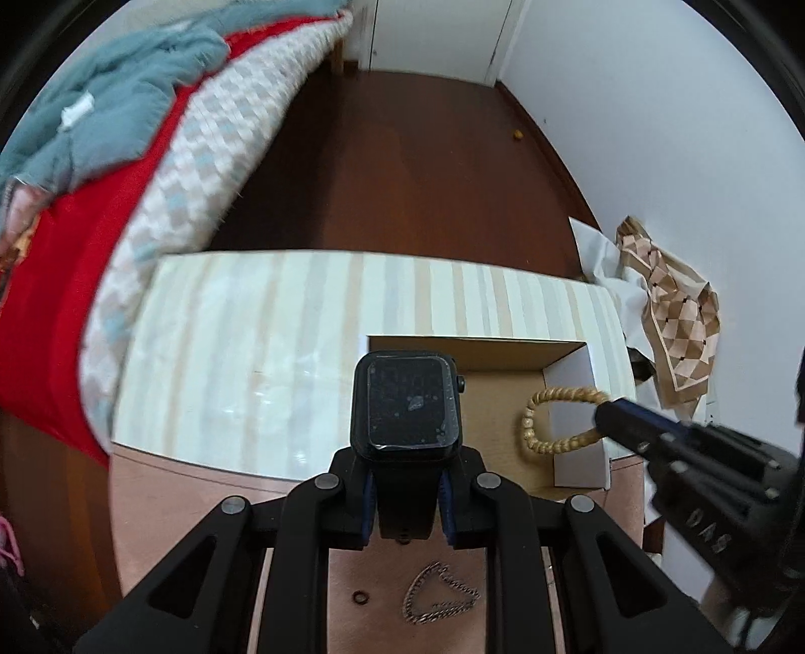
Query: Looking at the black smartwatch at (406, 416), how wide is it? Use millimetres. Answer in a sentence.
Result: Side to side, the width of the black smartwatch at (406, 416) is about 31 millimetres.
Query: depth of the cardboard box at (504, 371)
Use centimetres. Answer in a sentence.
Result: The cardboard box at (504, 371) has a depth from the camera of 27.3 centimetres.
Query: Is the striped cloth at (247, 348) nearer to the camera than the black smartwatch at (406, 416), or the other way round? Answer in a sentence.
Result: Of the black smartwatch at (406, 416) and the striped cloth at (247, 348), the lower depth value goes to the black smartwatch.
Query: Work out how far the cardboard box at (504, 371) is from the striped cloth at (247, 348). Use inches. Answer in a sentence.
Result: The Euclidean distance from the cardboard box at (504, 371) to the striped cloth at (247, 348) measures 9.2 inches.
